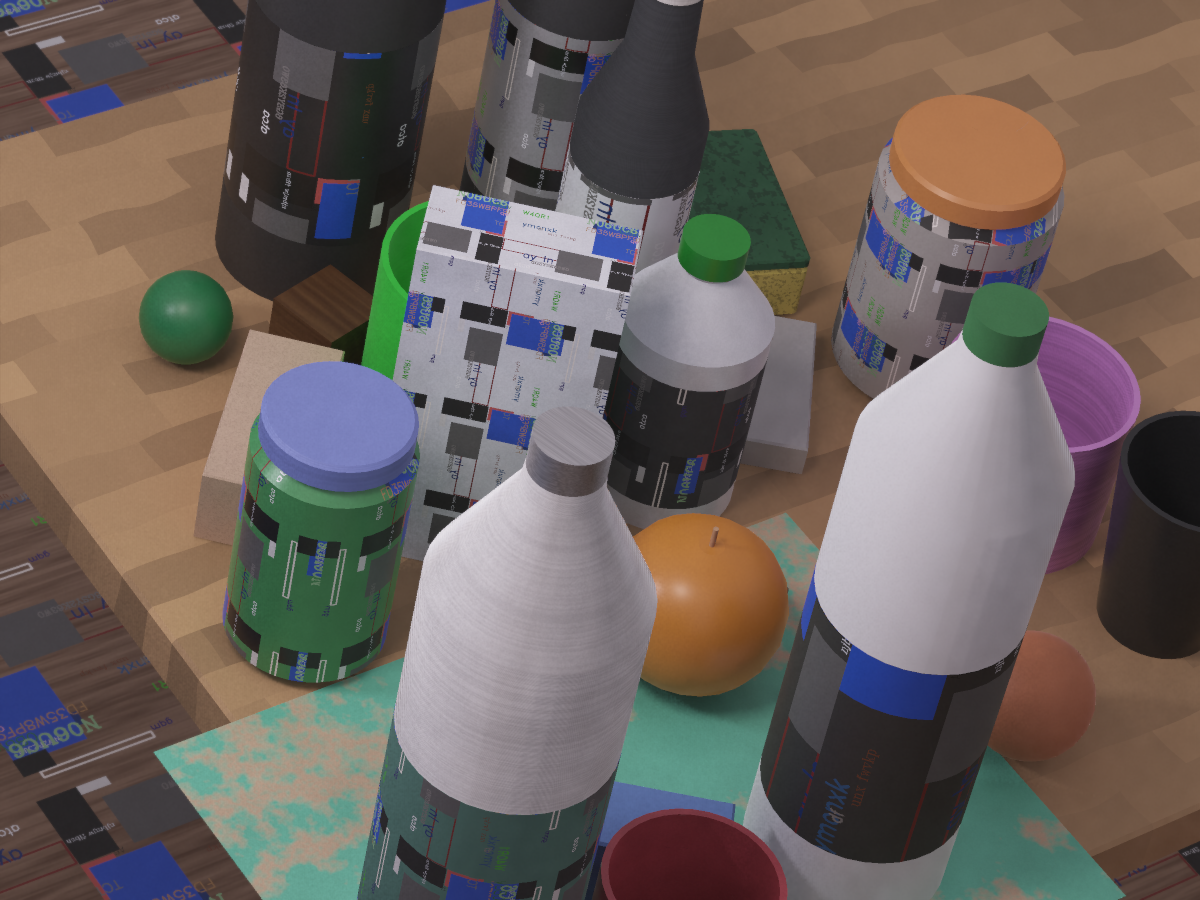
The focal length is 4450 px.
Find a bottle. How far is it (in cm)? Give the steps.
Position in the image: (687, 376)
Edge pixels: (617, 357), (759, 389)
Apparent size = sqrt((759 - 617)**2 + (389 - 357)**2) = 146 px
Physical size ~ 6.5 cm
Depth = focal length * physical size / apparent size = 4450 * 6.5 / 146 = 198.1 cm
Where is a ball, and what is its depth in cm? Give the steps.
Position in the image: (1044, 700)
Edge pixels: (1029, 761), (1069, 644)
Apparent size = sqrt((1069 - 1029)**2 + (761 - 644)**2) = 124 px
Physical size ~ 5.3 cm
Depth = focal length * physical size / apparent size = 4450 * 5.3 / 124 = 190.2 cm
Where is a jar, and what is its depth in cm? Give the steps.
Position in the image: (945, 231)
Edge pixels: (860, 228), (1040, 278)
Apparent size = sqrt((1040 - 860)**2 + (278 - 228)**2) = 187 px
Physical size ~ 8.6 cm
Depth = focal length * physical size / apparent size = 4450 * 8.6 / 187 = 204.7 cm
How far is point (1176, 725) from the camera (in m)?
1.973
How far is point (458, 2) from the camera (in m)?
3.641
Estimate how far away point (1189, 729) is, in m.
1.972
